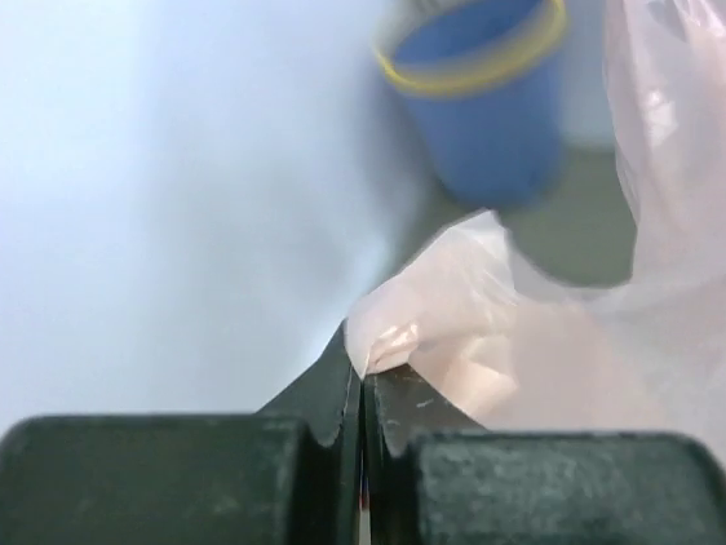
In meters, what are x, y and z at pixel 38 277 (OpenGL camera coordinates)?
(-0.296, -0.004, -0.455)

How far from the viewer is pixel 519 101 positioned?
638mm

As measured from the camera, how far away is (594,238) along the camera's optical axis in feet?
2.473

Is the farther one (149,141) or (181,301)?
(181,301)

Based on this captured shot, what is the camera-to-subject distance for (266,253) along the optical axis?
2.179ft

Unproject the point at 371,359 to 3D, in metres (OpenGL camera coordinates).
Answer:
(0.002, -0.018, -0.107)

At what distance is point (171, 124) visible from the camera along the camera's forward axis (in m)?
0.533

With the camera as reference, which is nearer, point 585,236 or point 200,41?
point 200,41

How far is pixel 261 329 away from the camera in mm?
674

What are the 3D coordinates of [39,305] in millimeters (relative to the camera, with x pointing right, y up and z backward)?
(-298, -30, -459)

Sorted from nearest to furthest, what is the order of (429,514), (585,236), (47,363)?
(429,514) → (47,363) → (585,236)

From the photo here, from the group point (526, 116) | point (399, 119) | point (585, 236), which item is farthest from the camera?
point (399, 119)

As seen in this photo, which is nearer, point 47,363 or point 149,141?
point 47,363

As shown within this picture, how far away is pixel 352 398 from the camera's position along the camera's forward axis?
0.287ft

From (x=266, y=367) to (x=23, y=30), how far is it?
0.460 meters

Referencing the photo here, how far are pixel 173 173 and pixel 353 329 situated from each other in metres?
0.479

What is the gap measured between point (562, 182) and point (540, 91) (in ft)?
0.663

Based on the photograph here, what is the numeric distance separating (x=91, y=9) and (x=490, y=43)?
57.5 centimetres

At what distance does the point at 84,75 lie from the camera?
45.8cm

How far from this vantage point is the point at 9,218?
1.410 ft

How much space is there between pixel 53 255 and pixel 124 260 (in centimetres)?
6.8

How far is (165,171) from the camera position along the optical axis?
21.14 inches

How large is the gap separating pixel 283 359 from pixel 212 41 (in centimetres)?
41.6
